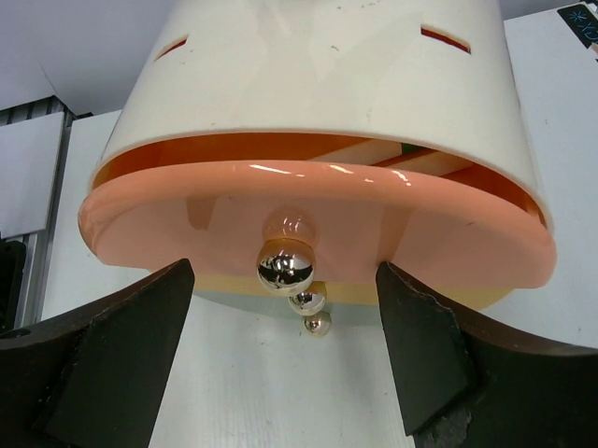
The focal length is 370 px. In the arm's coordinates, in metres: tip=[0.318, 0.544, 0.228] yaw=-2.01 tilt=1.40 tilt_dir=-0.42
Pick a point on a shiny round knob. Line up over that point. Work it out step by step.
Shiny round knob: at (285, 260)
Going straight down, the gripper lands at: (283, 270)
Offset right in the picture ≈ 0.003 m
Offset up in the picture ≈ -0.002 m
Picture right, in the arm's axes = (cos(yaw), sin(yaw)) = (cos(-2.01), sin(-2.01)) = (-0.425, -0.905)
Picture up, in the arm's axes = (-sin(yaw), cos(yaw)) = (0.905, -0.425)
Move = offset right × picture right + offset up × picture up = 0.003 × (-0.425, -0.905) + (-0.002) × (0.905, -0.425) = (-0.003, -0.002) m
Goal = tip + move = (0.318, 0.544) + (-0.003, -0.002) = (0.315, 0.542) m
Distance to move = √((-0.003)² + (-0.002)²) = 0.004 m
Already lined up (within 0.02 m)? 0.004 < 0.02, so yes
